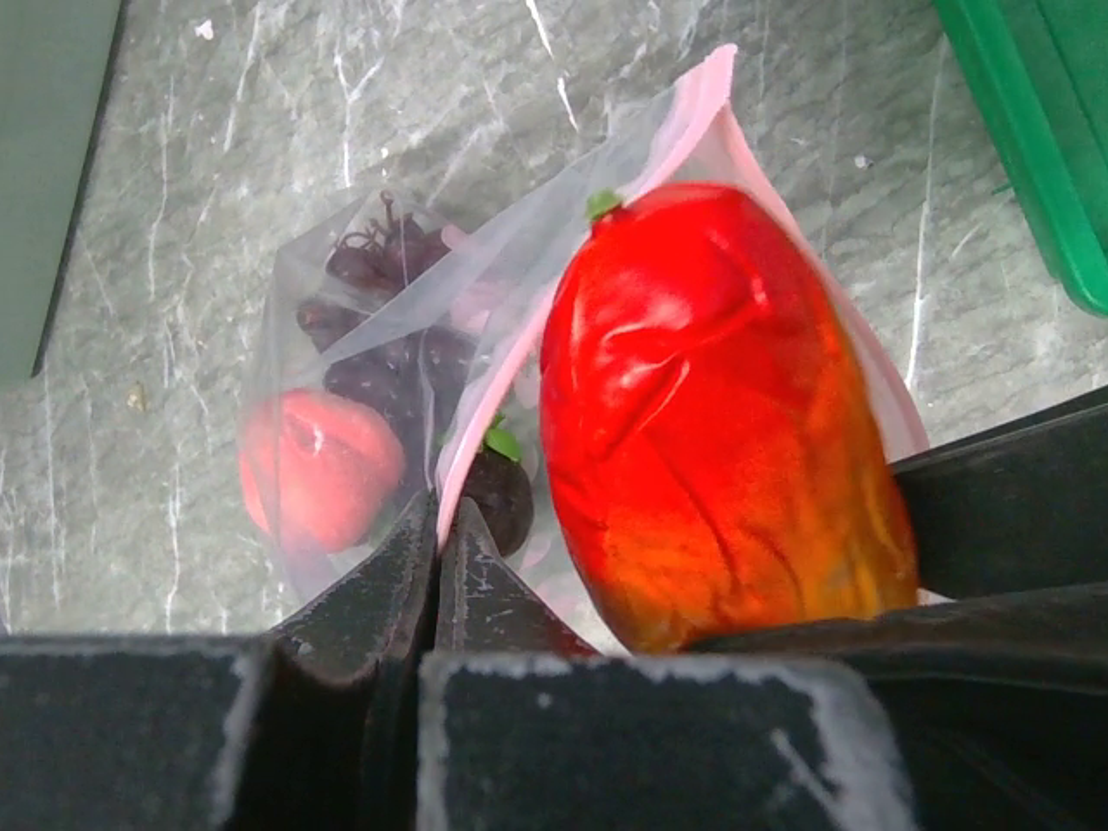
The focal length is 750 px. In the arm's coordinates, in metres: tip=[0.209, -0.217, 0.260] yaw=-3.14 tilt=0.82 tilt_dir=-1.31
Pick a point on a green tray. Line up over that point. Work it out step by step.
Green tray: pixel (1089, 70)
Where the gripper would land: (594, 407)
Gap right in the image ~ 0.203 m
Gap up in the image ~ 0.148 m
Image right, in the arm's axes = (cos(yaw), sin(yaw)) = (cos(-3.14), sin(-3.14)) = (-1.000, -0.002)
Image up, in the arm's axes = (-sin(yaw), cos(yaw)) = (0.002, -1.000)
Move = gap right * image right + gap up * image up = 0.203 * (-1.000, -0.002) + 0.148 * (0.002, -1.000) = (-0.203, -0.148) m
Target = tip + move = (0.209, -0.217) + (-0.203, -0.148) = (0.006, -0.365) m
Length of the move = sqrt((-0.203)**2 + (-0.148)**2) = 0.251 m
Lined up before the move (within 0.02 m)? 0.251 >= 0.02, so no
